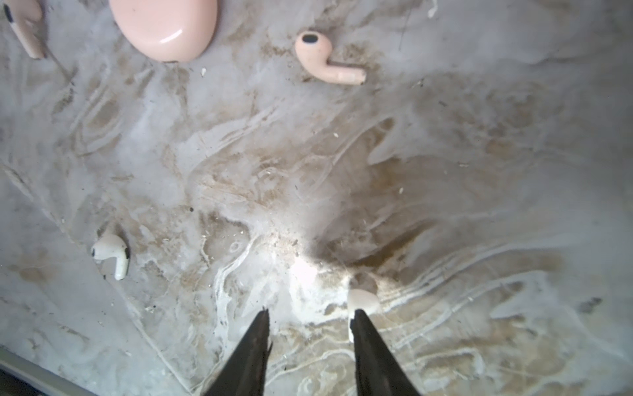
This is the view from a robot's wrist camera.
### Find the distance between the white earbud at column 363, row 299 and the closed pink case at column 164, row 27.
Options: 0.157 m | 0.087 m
0.157 m

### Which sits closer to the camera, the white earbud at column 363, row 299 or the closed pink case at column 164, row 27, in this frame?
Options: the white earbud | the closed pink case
the closed pink case

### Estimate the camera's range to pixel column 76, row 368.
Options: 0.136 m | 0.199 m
0.199 m

